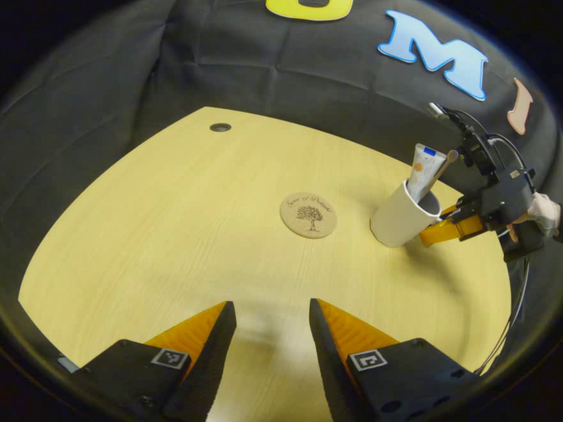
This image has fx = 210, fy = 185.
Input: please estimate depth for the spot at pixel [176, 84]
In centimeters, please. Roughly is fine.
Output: 64 centimeters
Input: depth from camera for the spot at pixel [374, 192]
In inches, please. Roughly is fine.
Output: 17 inches
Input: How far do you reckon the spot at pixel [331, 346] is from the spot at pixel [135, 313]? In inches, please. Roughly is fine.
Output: 10 inches
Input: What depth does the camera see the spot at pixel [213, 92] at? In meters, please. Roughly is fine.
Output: 0.65 meters
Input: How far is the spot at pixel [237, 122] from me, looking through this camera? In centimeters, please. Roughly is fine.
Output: 56 centimeters
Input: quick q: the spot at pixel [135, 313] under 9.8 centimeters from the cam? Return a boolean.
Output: false
